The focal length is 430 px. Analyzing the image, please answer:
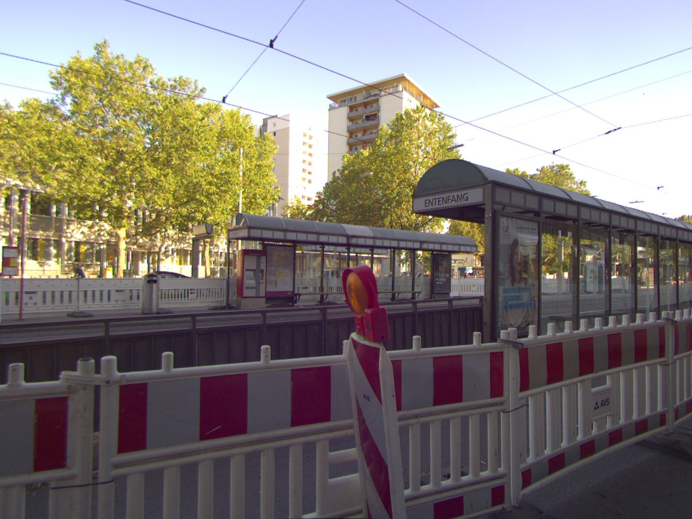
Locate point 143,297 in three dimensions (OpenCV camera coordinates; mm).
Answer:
(-5932, 1082, 12313)

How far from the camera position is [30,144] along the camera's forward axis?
998 inches

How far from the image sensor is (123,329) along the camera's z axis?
978cm

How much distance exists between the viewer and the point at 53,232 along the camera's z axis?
33.9 metres

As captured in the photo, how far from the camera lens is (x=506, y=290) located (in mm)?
6731

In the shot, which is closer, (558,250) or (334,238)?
(558,250)

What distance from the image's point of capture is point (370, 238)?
644 inches

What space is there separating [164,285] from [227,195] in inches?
838

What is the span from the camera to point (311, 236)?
1469 centimetres

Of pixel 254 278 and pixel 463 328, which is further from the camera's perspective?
pixel 254 278

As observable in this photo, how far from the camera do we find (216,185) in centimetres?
3480

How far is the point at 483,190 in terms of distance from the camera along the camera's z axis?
21.2 ft

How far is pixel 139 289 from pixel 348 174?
141ft

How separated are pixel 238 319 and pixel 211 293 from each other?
300 centimetres

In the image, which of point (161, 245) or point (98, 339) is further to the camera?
point (161, 245)

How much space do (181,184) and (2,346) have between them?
122ft

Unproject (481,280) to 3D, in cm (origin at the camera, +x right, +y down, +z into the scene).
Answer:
(199, 30, 630)

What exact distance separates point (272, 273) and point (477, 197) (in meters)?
10.2

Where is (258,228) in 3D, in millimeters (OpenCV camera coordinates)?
(-2762, -944, 13436)

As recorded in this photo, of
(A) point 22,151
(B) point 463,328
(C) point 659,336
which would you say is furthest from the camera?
(A) point 22,151

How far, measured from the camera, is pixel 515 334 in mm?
6888

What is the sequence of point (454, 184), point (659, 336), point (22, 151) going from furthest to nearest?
point (22, 151)
point (454, 184)
point (659, 336)

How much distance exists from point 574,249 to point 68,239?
41291 millimetres
